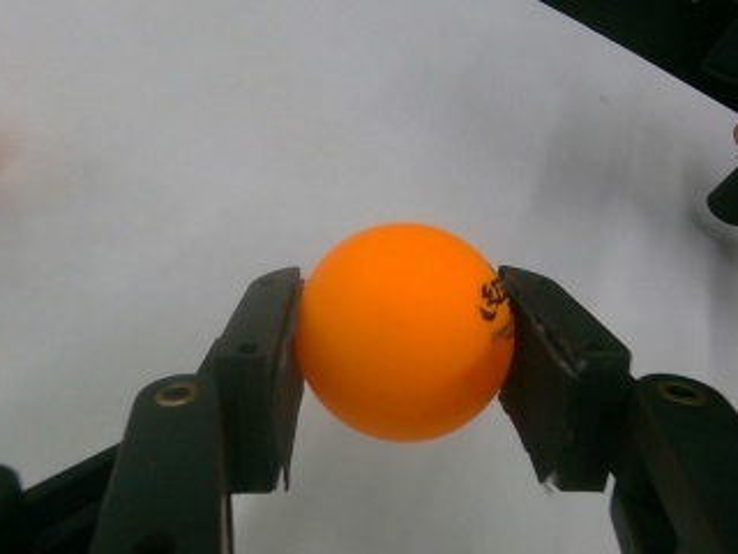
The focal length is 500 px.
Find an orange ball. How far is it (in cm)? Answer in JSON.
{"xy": [407, 317], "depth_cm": 6.8}
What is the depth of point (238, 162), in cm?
21.1
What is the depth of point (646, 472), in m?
0.06
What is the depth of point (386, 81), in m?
0.27
